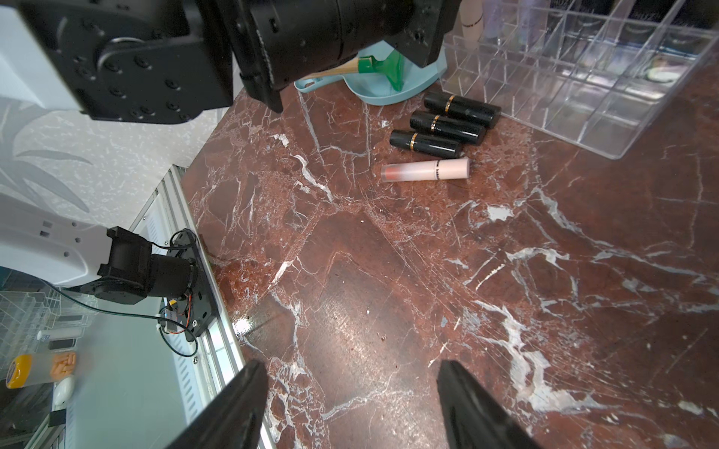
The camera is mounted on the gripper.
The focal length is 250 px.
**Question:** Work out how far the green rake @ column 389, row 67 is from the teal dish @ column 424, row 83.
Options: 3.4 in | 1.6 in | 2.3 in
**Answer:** 2.3 in

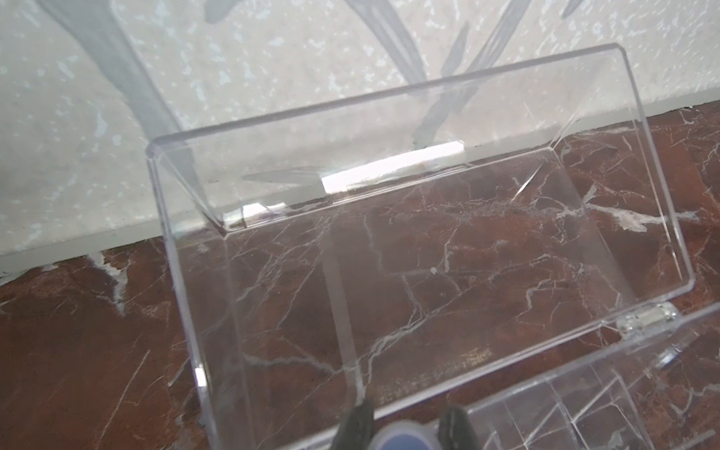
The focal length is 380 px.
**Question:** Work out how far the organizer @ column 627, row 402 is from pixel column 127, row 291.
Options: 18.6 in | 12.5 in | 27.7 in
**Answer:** 12.5 in

